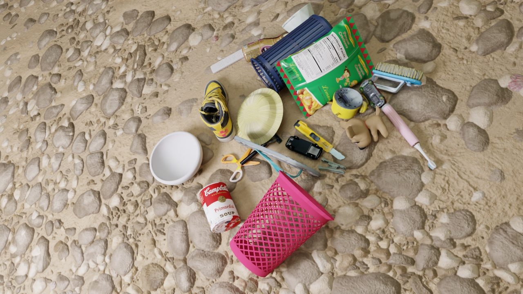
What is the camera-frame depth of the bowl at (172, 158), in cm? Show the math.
Edge pixels: (176, 131), (176, 185)
Real span across the line of sight ~ 16.9 cm
Span in the image = 185 - 131 = 54 px
Focal length ~ 370 px
Distance from the camera = focal length * real span / span in the image = 370 * 16.9 / 54 = 115.8 cm
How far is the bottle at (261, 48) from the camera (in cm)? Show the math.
Edge pixels: (246, 61), (286, 33)
Real span across the line of sight ~ 16.5 cm
Span in the image = sqrt((286 - 246)**2 + (61 - 33)**2) = 49 px
Distance from the camera = focal length * real span / span in the image = 370 * 16.5 / 49 = 124.6 cm
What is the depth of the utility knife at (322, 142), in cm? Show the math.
Edge pixels: (296, 122), (342, 159)
Real span across the line of sight ~ 17.4 cm
Span in the image = sqrt((342 - 296)**2 + (159 - 122)**2) = 59 px
Distance from the camera = focal length * real span / span in the image = 370 * 17.4 / 59 = 109.1 cm
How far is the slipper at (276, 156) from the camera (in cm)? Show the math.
Edge pixels: (234, 138), (320, 175)
Real span across the line of sight ~ 26.2 cm
Span in the image = sqrt((320 - 234)**2 + (175 - 138)**2) = 94 px
Distance from the camera = focal length * real span / span in the image = 370 * 26.2 / 94 = 103.1 cm
